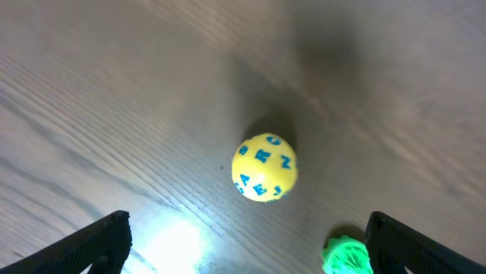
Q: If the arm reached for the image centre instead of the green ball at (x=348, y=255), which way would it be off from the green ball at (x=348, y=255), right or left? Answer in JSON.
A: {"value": "left"}
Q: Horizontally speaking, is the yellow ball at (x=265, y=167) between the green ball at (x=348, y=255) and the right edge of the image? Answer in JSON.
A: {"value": "no"}
